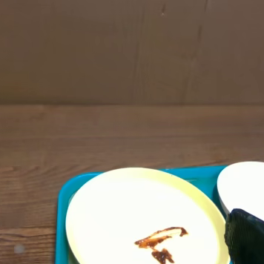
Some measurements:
To get my fingers lined up with the yellow-green plate located at x=142, y=215, which way and how far do I move sideways? Give it in centimeters. Tell me briefly.
Probably 4.2 centimeters to the right.
If I'm looking through this camera, how far away is the yellow-green plate located at x=142, y=215? Give it in centimeters. Tell me briefly.
It's roughly 30.4 centimeters from the lens.
